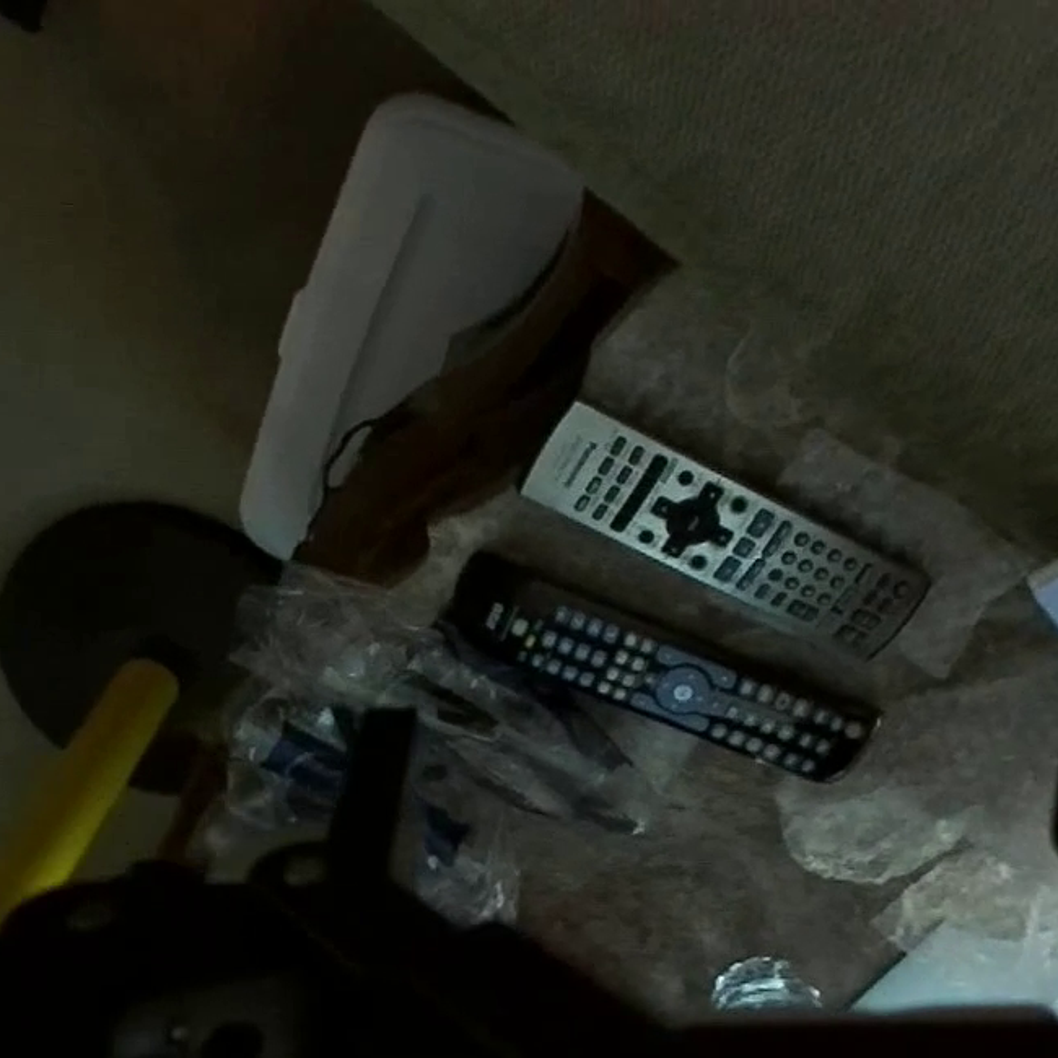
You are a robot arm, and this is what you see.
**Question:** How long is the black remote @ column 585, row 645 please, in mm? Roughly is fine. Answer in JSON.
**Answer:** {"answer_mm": 211}

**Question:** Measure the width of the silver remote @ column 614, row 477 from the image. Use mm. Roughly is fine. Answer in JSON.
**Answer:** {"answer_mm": 47}

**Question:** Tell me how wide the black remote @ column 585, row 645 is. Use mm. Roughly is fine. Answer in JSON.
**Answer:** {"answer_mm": 41}

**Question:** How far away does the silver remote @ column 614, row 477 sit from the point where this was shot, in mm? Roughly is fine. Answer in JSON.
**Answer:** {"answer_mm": 514}

